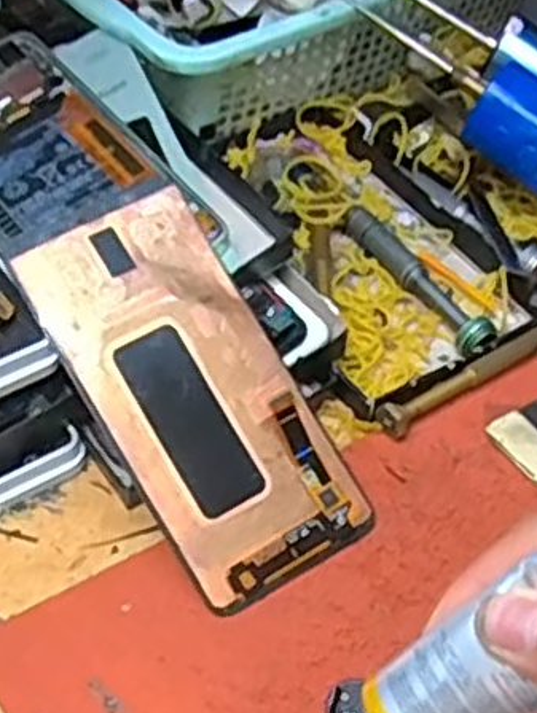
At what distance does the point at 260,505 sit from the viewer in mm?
349

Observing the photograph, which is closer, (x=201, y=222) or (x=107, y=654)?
(x=107, y=654)

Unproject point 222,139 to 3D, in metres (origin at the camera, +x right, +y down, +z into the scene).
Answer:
(-0.022, -0.101, 0.486)

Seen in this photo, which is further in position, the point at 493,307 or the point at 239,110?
the point at 239,110

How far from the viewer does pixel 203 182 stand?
424 millimetres

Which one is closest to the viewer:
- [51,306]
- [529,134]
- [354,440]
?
[51,306]

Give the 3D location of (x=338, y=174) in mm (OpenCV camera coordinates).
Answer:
(33, -85, 491)

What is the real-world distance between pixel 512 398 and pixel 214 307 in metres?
0.126

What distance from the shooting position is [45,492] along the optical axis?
0.372 meters

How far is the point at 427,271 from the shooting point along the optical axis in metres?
0.442

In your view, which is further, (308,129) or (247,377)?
(308,129)

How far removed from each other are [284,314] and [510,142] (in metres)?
0.128

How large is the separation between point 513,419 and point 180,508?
138 mm

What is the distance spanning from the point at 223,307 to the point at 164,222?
0.124ft

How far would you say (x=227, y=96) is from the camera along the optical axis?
1.558 feet

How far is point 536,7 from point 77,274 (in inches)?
22.04

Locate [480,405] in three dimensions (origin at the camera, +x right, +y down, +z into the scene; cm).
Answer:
(8.4, 2.0, 40.0)

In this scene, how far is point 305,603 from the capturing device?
1.109 ft

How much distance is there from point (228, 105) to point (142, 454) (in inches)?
7.93

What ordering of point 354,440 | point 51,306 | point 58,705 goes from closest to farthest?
point 58,705 < point 51,306 < point 354,440

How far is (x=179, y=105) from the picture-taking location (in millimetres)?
472

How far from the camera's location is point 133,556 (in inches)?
13.86

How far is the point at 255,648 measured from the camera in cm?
32.6
